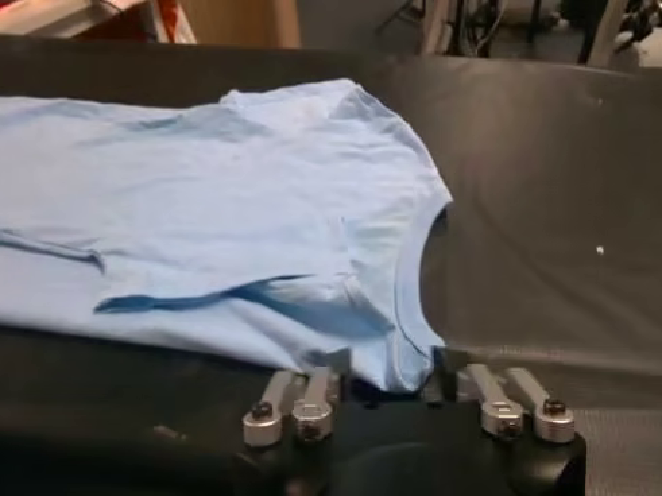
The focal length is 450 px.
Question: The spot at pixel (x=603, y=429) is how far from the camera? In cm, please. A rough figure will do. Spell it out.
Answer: Twenty-two centimetres.

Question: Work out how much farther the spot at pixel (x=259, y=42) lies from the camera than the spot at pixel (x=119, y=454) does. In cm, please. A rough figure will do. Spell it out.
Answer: One hundred seventy-eight centimetres.

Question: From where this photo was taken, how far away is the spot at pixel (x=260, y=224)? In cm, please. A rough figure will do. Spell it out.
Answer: Thirty-three centimetres.

